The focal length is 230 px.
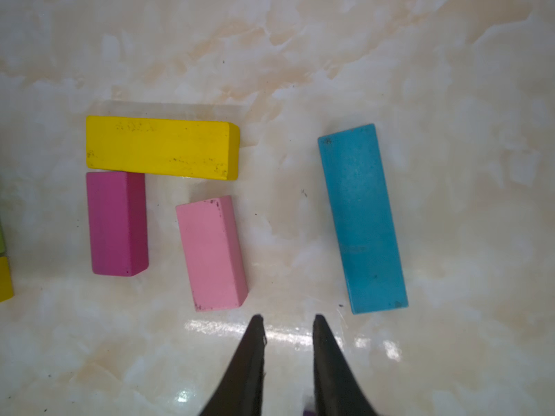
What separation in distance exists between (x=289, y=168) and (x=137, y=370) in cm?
17.1

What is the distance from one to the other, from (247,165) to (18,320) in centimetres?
21.0

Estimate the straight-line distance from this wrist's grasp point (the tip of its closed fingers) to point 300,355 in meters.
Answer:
0.067

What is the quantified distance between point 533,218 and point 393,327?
0.309ft

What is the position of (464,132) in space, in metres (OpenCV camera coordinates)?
(0.103, -0.039, 0.120)

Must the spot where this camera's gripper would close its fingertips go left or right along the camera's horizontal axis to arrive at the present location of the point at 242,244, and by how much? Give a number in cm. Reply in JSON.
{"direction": "left", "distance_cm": 2.9}

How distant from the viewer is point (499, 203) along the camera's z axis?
0.119 metres

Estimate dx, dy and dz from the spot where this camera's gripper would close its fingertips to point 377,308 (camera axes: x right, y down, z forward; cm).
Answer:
(4.6, 0.1, 2.6)

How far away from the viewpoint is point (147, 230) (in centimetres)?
16.3

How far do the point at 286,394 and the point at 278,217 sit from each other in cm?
10.8

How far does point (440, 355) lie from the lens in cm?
13.2

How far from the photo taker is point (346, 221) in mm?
120

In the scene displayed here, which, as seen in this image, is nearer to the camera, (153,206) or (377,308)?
(377,308)

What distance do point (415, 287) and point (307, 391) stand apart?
9.2cm

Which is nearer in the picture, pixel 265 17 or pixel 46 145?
pixel 265 17

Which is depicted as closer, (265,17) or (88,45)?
(265,17)

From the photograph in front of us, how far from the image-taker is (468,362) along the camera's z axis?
129 millimetres

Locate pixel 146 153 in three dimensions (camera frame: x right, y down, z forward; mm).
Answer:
(-76, -30, 141)

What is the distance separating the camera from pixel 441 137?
122 millimetres

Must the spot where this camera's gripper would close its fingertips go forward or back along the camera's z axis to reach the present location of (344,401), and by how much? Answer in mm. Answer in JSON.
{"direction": "back", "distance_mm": 38}

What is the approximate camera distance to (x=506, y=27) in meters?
0.112

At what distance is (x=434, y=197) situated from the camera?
0.125 meters

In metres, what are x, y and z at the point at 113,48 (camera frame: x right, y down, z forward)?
(-0.107, -0.098, 0.157)

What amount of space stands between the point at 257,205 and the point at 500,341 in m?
0.157

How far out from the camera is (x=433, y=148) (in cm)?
12.4
